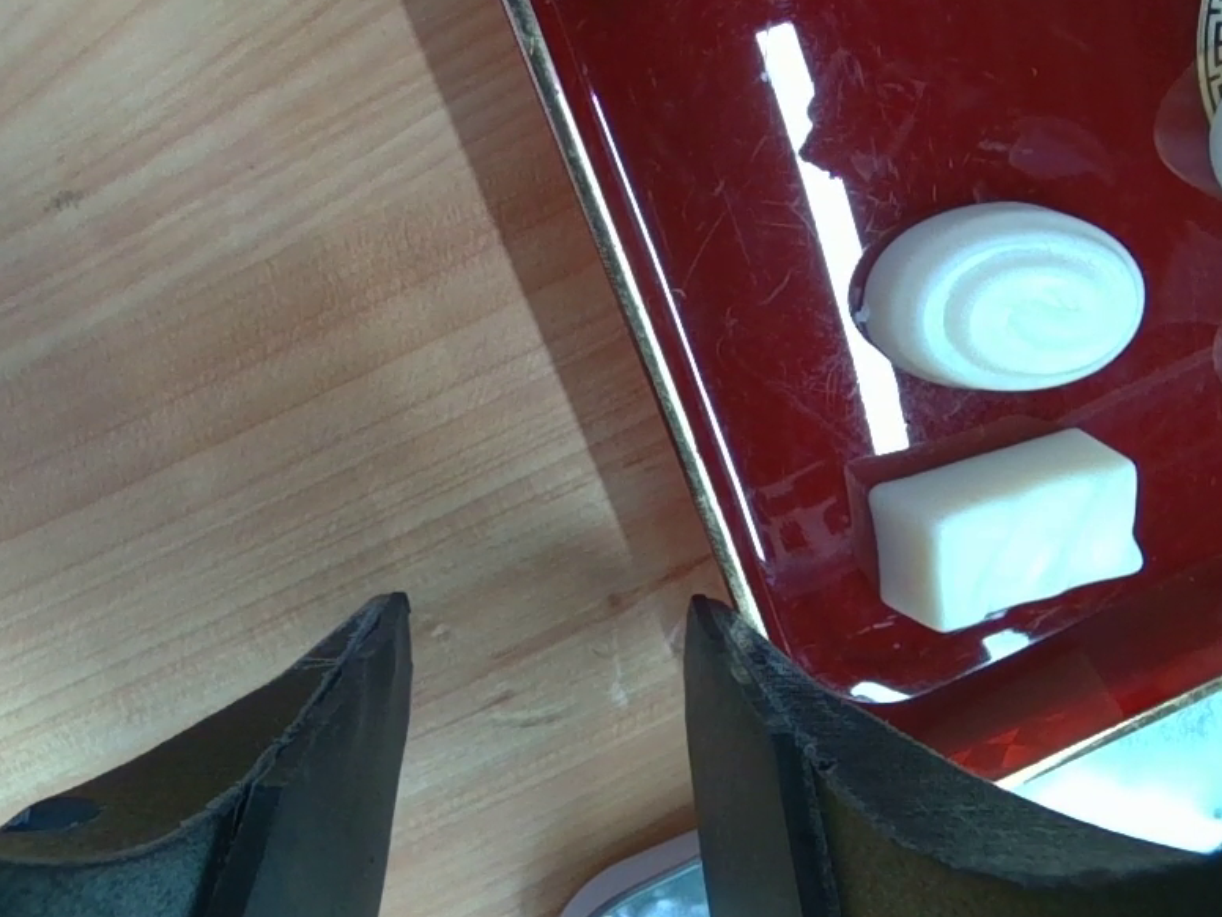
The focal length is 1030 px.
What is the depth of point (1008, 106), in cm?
14.2
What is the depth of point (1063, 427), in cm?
15.9
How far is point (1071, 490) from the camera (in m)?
0.147
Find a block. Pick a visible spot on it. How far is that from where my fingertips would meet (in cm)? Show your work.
Where the fingertips would meet: at (547, 628), depth ≈ 14.9 cm
Block: at (1003, 530), depth ≈ 14.6 cm
Forward = object depth - fingertip depth = 14.6 - 14.9 = -0.3 cm
Right of the fingertips ≈ 6.5 cm
Down from the fingertips ≈ -1.4 cm
Total distance = √(forward² + right² + down²) = √((-0.3)² + 6.5² + (-1.4)²) = 6.7 cm
